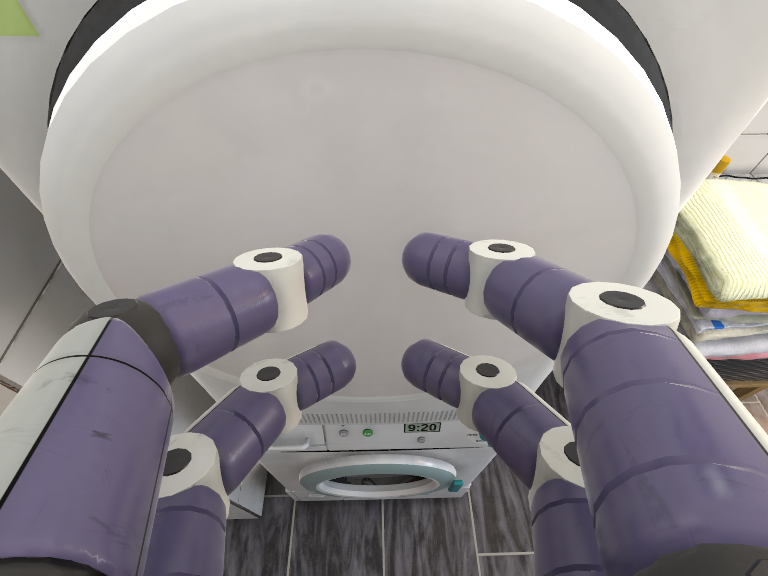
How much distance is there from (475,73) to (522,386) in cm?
14.6

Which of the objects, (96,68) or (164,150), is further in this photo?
(164,150)

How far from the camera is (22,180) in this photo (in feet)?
0.981

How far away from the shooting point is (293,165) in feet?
0.717

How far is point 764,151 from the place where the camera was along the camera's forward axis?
127.8cm

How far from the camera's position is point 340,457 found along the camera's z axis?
893mm

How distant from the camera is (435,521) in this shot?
4.501 ft

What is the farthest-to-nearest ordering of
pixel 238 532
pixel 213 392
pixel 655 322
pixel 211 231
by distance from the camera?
pixel 238 532 > pixel 213 392 > pixel 211 231 > pixel 655 322

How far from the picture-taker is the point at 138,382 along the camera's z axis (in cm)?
8.6

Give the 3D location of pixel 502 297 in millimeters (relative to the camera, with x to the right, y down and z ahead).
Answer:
(42, 3, 141)

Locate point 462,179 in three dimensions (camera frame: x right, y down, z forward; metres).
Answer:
(0.045, -0.062, 0.228)

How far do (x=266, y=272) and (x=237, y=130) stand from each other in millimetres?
105

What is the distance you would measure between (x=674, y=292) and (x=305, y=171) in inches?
43.09

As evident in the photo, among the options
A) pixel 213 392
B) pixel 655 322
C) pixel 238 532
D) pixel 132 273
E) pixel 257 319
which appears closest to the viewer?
pixel 655 322

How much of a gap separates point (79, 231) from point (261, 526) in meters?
1.408

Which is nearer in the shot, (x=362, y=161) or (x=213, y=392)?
(x=362, y=161)

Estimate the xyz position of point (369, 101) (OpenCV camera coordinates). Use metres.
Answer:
(-0.007, -0.091, 0.194)

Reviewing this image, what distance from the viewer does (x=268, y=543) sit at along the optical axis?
1.332m

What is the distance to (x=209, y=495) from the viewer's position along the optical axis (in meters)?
0.128

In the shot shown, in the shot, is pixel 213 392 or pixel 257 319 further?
pixel 213 392

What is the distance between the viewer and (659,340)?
0.092 metres

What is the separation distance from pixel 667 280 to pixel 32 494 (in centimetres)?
123.3
